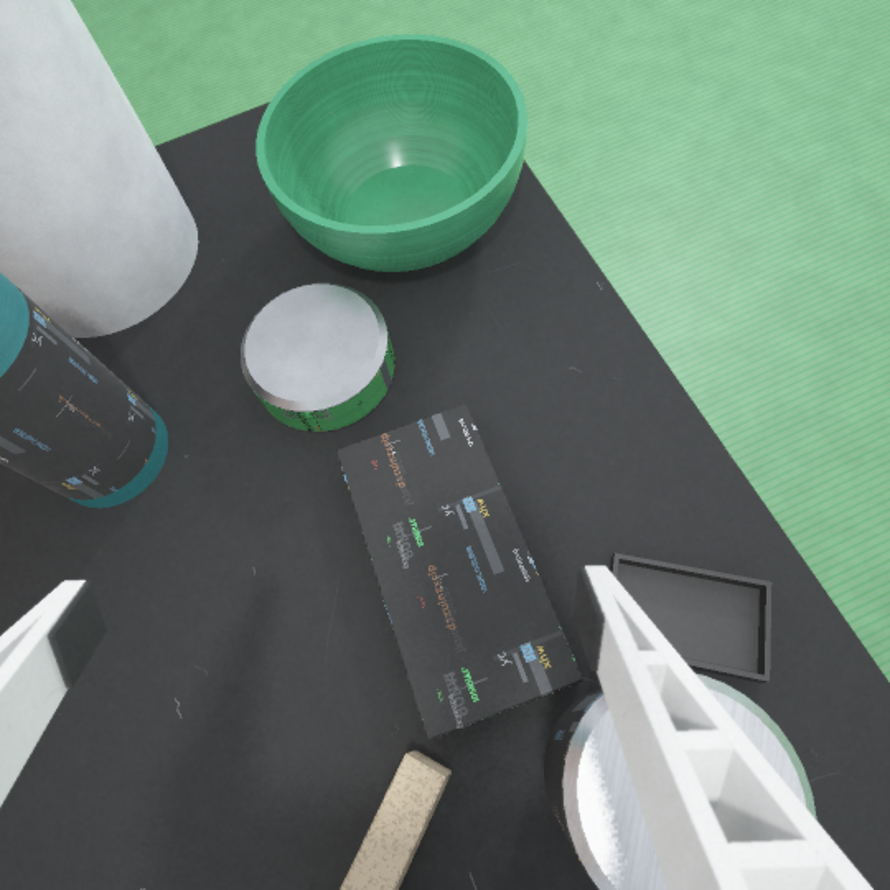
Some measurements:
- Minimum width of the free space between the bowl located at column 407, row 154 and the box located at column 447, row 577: 3 inches
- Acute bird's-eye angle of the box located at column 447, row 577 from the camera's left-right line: 70 degrees
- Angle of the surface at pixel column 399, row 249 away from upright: 7 degrees
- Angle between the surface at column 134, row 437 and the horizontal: 90 degrees
